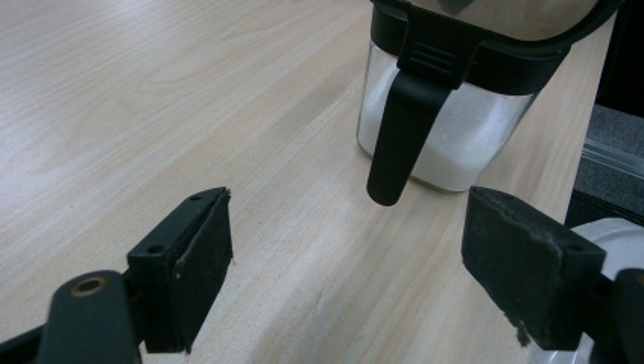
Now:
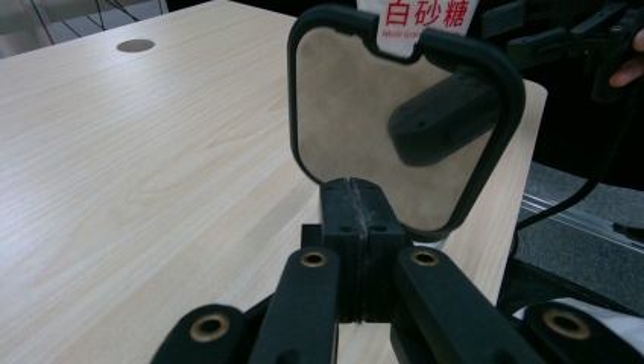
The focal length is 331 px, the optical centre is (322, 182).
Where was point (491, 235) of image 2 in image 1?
[560, 129]
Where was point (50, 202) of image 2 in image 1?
[54, 92]
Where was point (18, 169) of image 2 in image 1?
[15, 59]
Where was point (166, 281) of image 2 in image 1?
[187, 169]
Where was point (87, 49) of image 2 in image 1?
out of view
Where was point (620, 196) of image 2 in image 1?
out of view
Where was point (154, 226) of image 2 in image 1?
[170, 116]
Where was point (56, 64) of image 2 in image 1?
out of view
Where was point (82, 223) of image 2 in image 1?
[90, 112]
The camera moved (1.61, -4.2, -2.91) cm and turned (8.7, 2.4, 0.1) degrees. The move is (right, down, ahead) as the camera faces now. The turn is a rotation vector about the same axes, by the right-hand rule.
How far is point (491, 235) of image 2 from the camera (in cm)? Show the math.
Same point in image 1: (560, 129)
Lens distortion: small
With the camera's turn undone = (560, 129) rotated by (-8.7, -2.4, -0.1) degrees = (537, 180)
Disparity in y = 180 - 235 = -55 px
Pixels from centre = 180 - 182 = -2 px
Depth = (focal length · move down - pixels from centre · move ahead) / disparity = (331 · (-4.2) - (-2) · (-2.91)) / (-55) = (-1390.2 - 5.82) / (-55) = -1396.02 / (-55) = 25.4 cm
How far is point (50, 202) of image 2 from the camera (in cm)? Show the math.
Same point in image 1: (54, 92)
Lens distortion: small
With the camera's turn undone = (54, 92) rotated by (-8.7, -2.4, -0.1) degrees = (39, 143)
Disparity in y = 143 - 202 = -59 px
Pixels from centre = 143 - 182 = -39 px
Depth = (focal length · move down - pixels from centre · move ahead) / disparity = (331 · (-4.2) - (-39) · (-2.91)) / (-59) = (-1390.2 - 113.49) / (-59) = -1503.69 / (-59) = 25.5 cm
